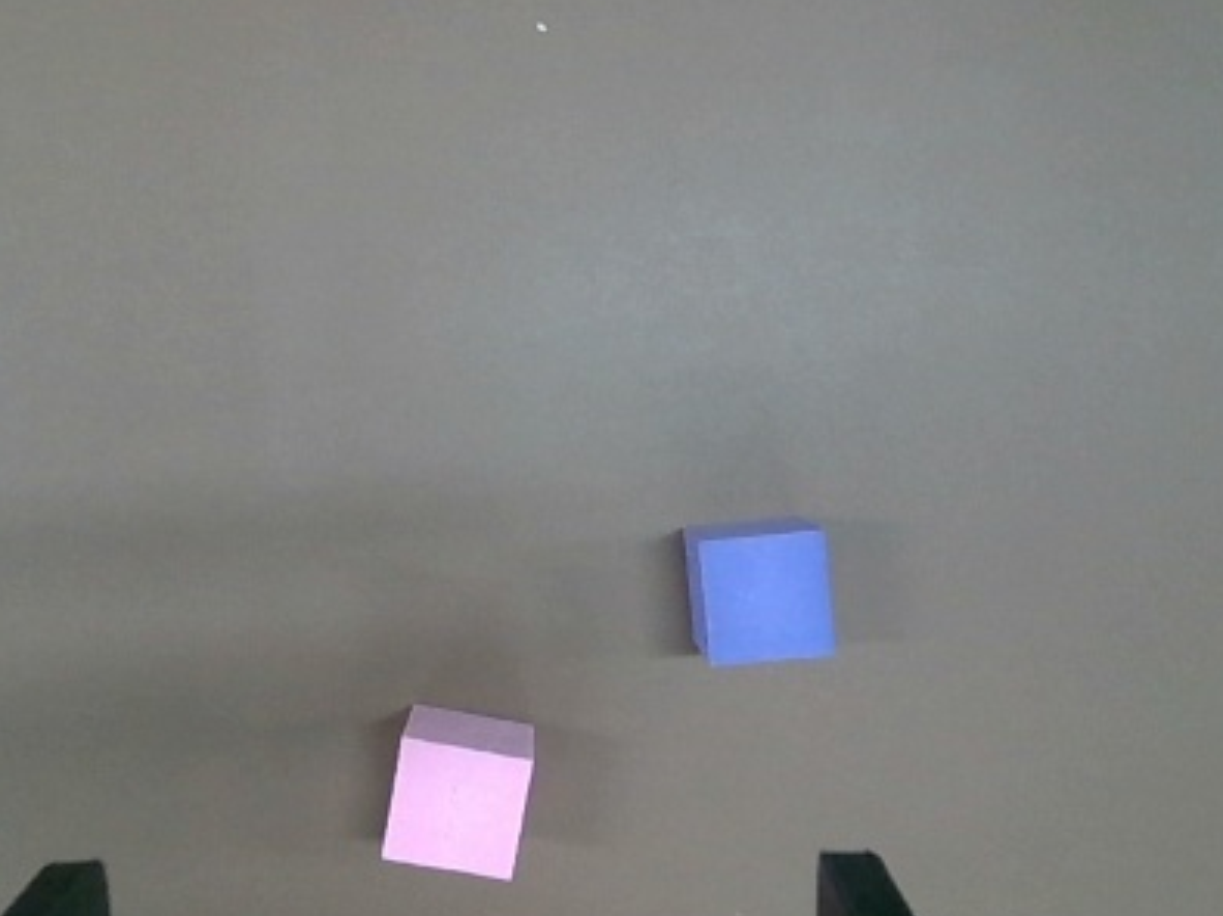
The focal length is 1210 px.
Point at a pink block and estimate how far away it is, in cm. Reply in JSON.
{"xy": [464, 762], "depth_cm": 56.7}
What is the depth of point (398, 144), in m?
0.61
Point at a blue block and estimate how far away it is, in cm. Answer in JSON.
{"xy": [762, 597], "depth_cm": 55.9}
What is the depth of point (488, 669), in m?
0.62
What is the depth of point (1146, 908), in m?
0.63
